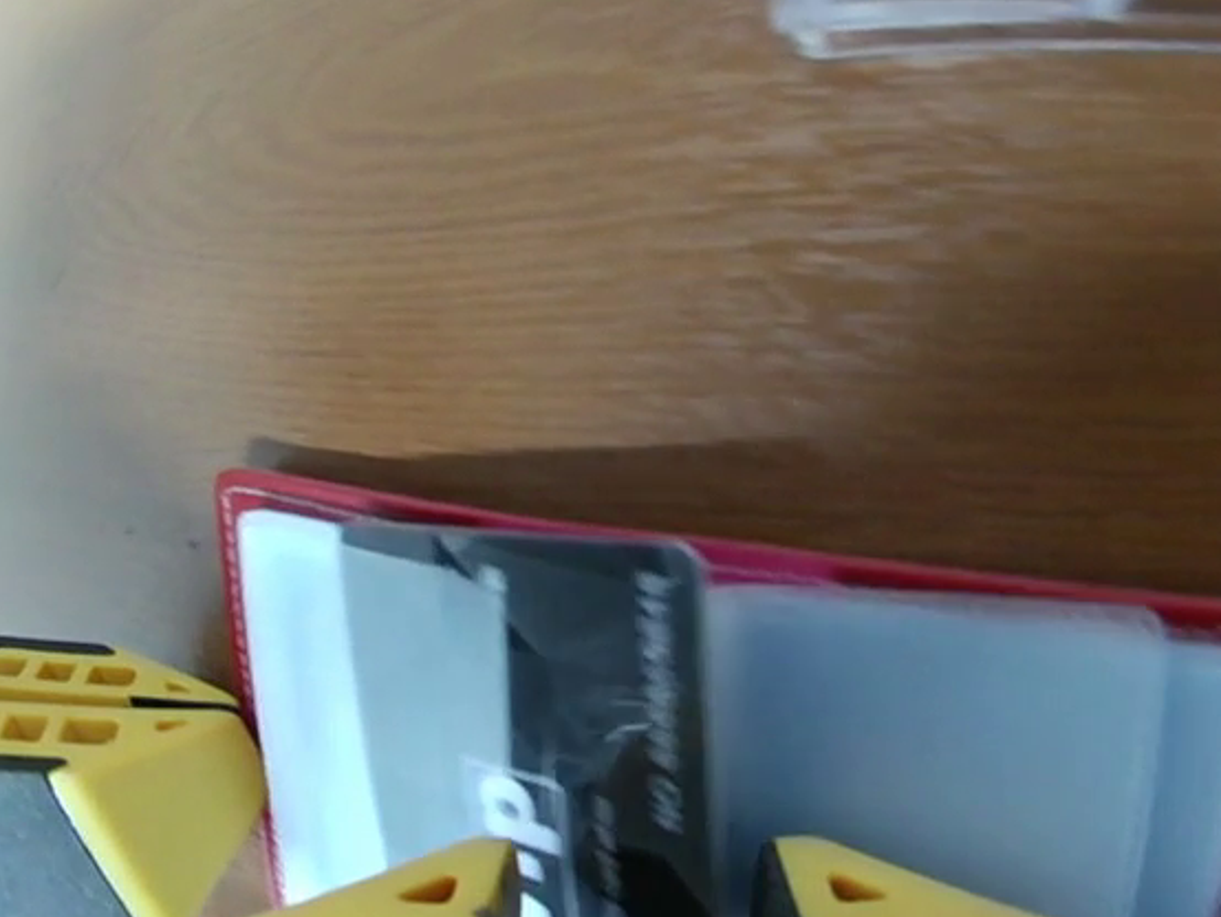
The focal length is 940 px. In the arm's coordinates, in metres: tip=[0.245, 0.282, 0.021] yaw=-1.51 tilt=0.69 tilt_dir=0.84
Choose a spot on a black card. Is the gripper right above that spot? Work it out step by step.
Black card: pixel (578, 693)
Going straight down, the gripper lands at: (694, 845)
Offset right in the image ≈ -0.013 m
Offset up in the image ≈ 0.016 m
Image right, in the arm's axes = (cos(yaw), sin(yaw)) = (cos(-1.51), sin(-1.51)) = (0.061, -0.998)
Image up, in the arm's axes = (-sin(yaw), cos(yaw)) = (0.998, 0.061)
Move = offset right × image right + offset up × image up = -0.013 × (0.061, -0.998) + 0.016 × (0.998, 0.061) = (0.015, 0.014) m
New position = tip + move = (0.245, 0.282) + (0.015, 0.014) = (0.260, 0.296) m
Length of the move = √(0.015² + 0.014²) = 0.021 m
Lined up (within 0.02 m)? 0.021 ≥ 0.02, so no
